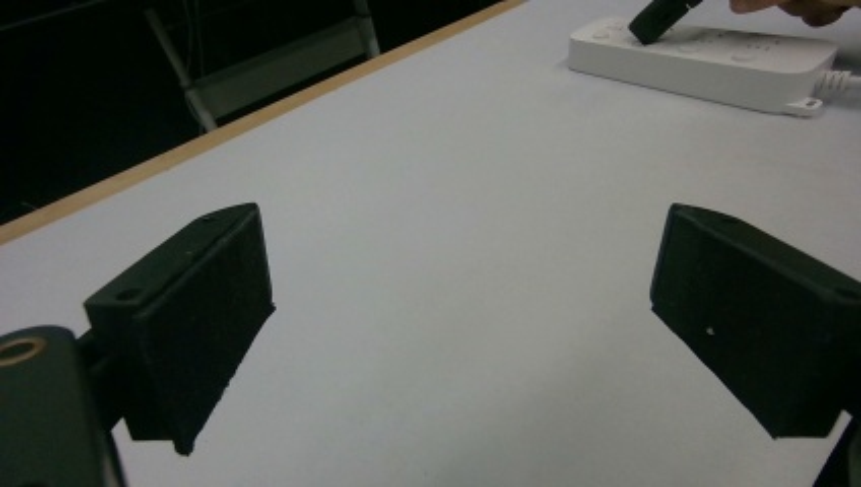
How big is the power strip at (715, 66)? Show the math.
Actual size ≈ 19.3 cm
Edges: (569, 48), (816, 79)
Size in the image = √((816 − 569)² + (79 − 48)²) = 249 px
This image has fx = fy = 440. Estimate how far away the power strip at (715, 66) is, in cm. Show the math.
Depth = focal length × actual size / size in the image = 440 × 19.3 / 249 = 34.1 cm
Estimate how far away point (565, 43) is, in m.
0.495
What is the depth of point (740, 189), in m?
0.266
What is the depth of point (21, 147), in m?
1.385
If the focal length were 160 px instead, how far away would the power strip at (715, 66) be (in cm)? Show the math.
Depth = focal length × actual size / size in the image = 160 × 19.3 / 249 = 12.4 cm
